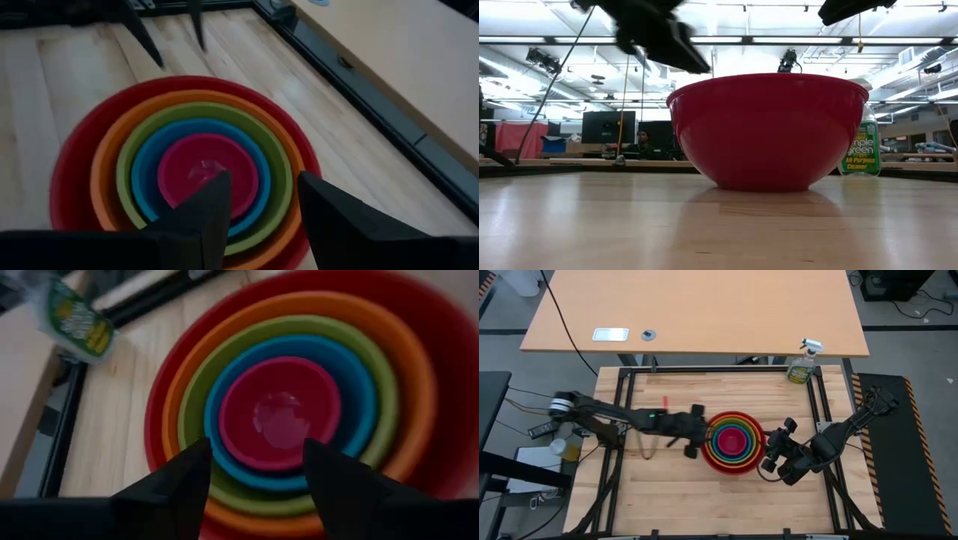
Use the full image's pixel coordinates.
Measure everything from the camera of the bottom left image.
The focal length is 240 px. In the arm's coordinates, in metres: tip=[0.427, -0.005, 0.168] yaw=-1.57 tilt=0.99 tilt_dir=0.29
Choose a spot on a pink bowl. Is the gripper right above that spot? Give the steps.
Pink bowl: pixel (281, 413)
Going straight down, the gripper lands at: (302, 492)
Error right in the image: about -0.015 m
Error up in the image: about 0.085 m
Image right, in the arm's axes = (cos(yaw), sin(yaw)) = (cos(-1.57), sin(-1.57)) = (0.001, -1.000)
Image up, in the arm's axes = (-sin(yaw), cos(yaw)) = (1.000, 0.001)
Move = error right * image right + error up * image up = -0.015 * (0.001, -1.000) + 0.085 * (1.000, 0.001) = (0.085, 0.015) m
New position = tip + move = (0.427, -0.005) + (0.085, 0.015) = (0.512, 0.010) m
Length of the move = sqrt(0.085^2 + 0.015^2) = 0.086 m
Lined up (within 0.02 m)? 0.086 >= 0.02, so no
